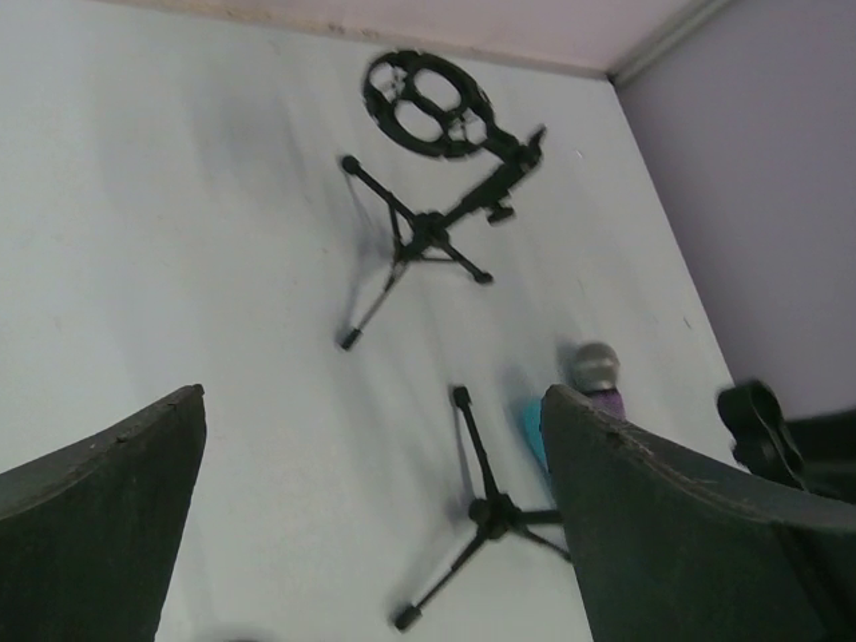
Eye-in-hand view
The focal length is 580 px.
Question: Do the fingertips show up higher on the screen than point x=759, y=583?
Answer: yes

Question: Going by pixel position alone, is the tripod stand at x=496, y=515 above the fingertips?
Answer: no

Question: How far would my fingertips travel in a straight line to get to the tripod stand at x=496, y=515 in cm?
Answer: 38.4 centimetres

